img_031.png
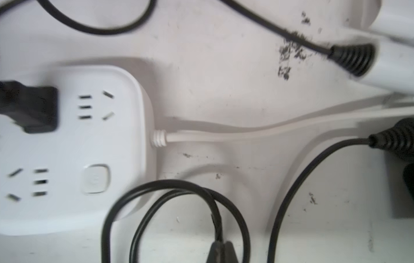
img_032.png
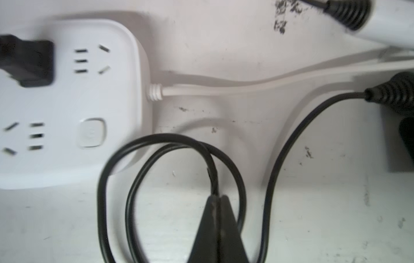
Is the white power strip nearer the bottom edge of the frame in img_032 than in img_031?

No.

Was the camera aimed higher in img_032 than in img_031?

No.

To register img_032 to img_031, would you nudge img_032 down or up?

Down.

